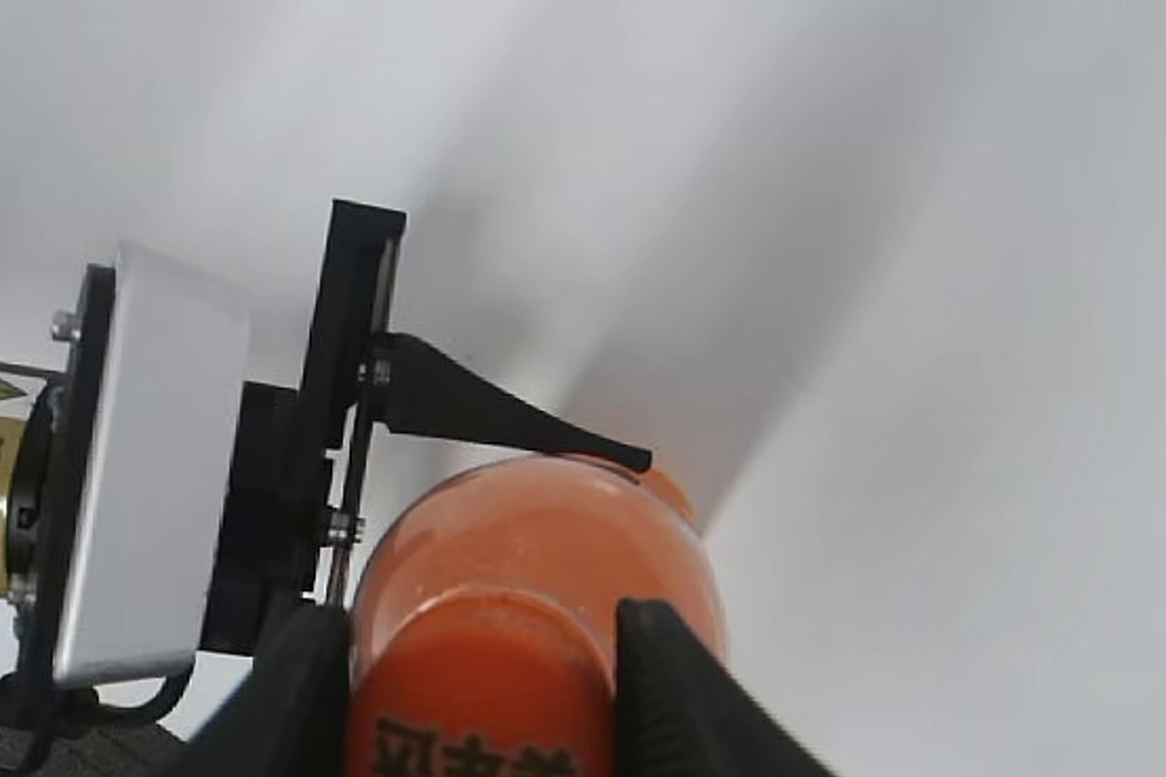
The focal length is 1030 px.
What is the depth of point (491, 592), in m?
0.112
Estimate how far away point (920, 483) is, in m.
0.320
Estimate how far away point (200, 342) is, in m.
0.171
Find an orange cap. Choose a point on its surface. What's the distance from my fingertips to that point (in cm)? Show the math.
Where the fingertips would meet: pixel (487, 683), depth ≈ 12.1 cm
Orange cap: pixel (480, 725), depth ≈ 10.3 cm
Forward = object depth − fingertip depth = 10.3 − 12.1 = -1.8 cm
Right of the fingertips ≈ 0.0 cm
Down from the fingertips ≈ 0.1 cm
Distance = √(forward² + right² + down²) = √((-1.8)² + 0.0² + 0.1²) = 1.8 cm
